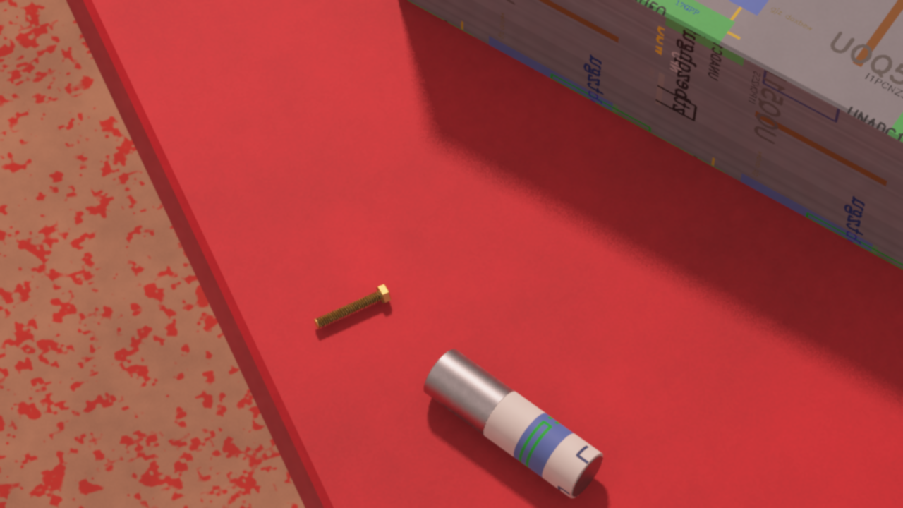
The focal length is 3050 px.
The photo places pixel (740, 316) at a depth of 83.2 cm.
Pixel (398, 478) is at a depth of 80.4 cm.
The distance between the lens and the battery at (513, 422) is 79.8 cm.
The distance between the lens and the bolt at (354, 306) is 82.7 cm.
In the real scene, the battery at (513, 422) and the bolt at (354, 306) are separated by 6.0 cm, point to point.
